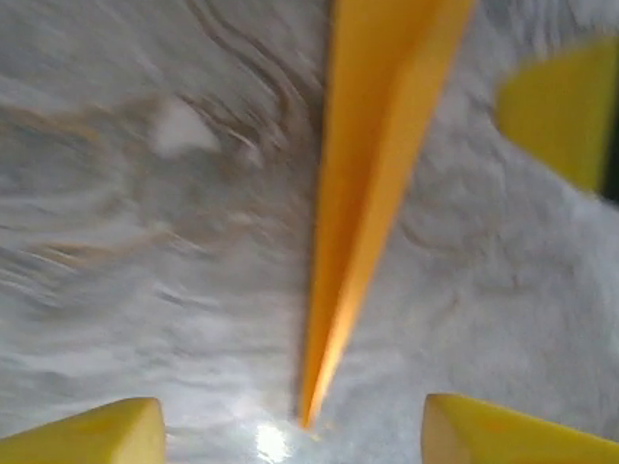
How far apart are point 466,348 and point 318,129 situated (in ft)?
0.430

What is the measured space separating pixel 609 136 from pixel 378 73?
0.379 feet

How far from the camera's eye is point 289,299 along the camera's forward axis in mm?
214

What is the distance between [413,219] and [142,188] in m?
0.122

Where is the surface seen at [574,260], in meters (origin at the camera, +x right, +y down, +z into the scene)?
(0.149, 0.016, 0.329)

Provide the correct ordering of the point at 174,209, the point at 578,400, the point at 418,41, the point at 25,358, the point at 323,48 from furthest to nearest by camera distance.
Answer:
the point at 578,400, the point at 418,41, the point at 323,48, the point at 174,209, the point at 25,358

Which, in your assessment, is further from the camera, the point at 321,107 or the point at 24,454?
the point at 321,107

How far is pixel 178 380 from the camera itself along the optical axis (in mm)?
189

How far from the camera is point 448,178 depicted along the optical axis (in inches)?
10.38

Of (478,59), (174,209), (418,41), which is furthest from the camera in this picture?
(478,59)

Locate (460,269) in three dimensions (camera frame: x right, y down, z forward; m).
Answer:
(0.070, 0.017, 0.271)

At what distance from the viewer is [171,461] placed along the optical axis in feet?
0.621

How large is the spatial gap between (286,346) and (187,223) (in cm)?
6.1

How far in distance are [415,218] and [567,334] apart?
13.9 cm

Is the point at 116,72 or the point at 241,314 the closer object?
the point at 116,72

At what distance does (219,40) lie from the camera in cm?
19.2

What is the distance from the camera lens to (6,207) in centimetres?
15.6

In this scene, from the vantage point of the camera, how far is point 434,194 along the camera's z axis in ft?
0.849

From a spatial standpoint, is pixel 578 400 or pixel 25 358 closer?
pixel 25 358

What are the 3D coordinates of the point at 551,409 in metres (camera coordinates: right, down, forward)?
(0.132, 0.097, 0.321)

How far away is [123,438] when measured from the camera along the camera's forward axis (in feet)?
0.244

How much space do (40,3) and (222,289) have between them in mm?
105

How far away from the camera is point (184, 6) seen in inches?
7.24
